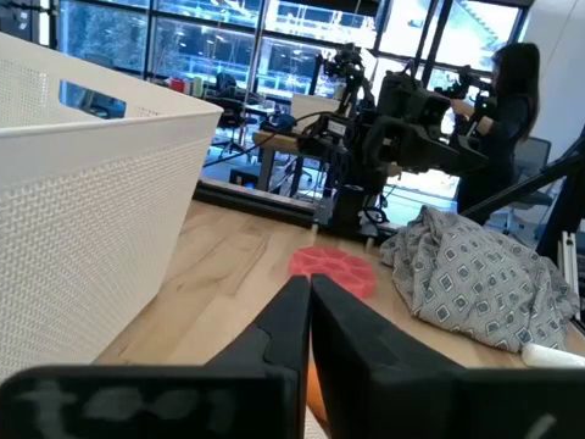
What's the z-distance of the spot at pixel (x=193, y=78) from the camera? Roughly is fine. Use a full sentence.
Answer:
The spot at pixel (x=193, y=78) has a depth from the camera of 482 cm.
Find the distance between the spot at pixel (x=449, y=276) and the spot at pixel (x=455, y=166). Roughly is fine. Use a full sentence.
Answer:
The distance separating the spot at pixel (x=449, y=276) and the spot at pixel (x=455, y=166) is roughly 15 cm.
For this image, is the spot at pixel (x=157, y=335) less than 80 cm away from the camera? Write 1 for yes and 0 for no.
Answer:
1
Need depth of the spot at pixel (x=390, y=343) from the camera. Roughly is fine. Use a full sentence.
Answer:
The estimated depth of the spot at pixel (x=390, y=343) from the camera is 7 cm.
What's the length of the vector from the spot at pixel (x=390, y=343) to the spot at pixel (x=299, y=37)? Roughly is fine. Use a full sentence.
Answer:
The distance from the spot at pixel (x=390, y=343) to the spot at pixel (x=299, y=37) is 521 cm.
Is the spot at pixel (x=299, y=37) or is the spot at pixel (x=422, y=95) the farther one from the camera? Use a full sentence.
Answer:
Comparing the spot at pixel (x=422, y=95) and the spot at pixel (x=299, y=37), the more distant object is the spot at pixel (x=299, y=37).
